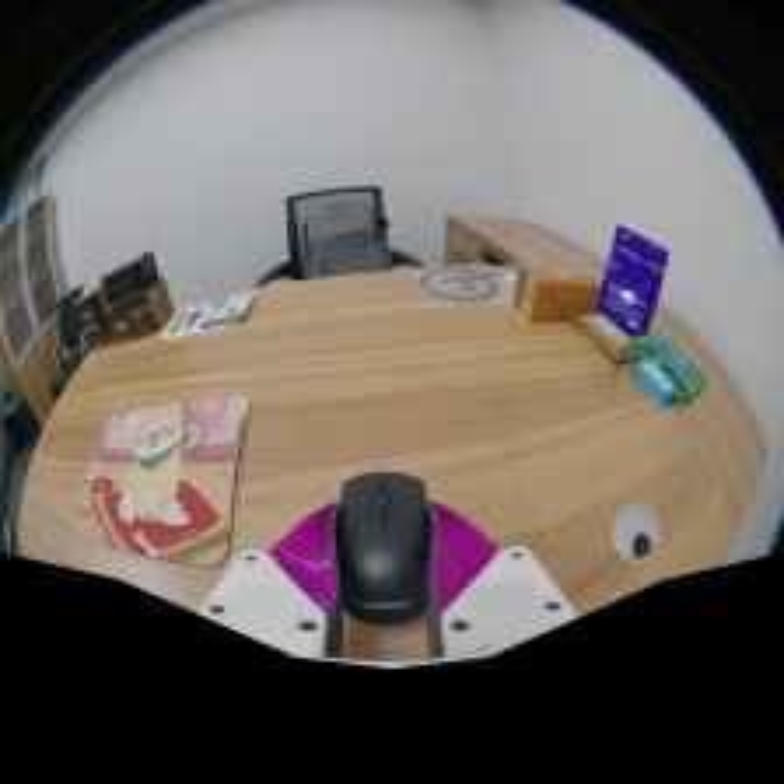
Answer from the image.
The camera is 23 cm above the table.
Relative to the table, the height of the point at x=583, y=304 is 4 cm.
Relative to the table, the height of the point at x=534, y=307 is 3 cm.
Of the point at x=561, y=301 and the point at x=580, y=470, the point at x=580, y=470 is lower.
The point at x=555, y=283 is 7 cm above the table.
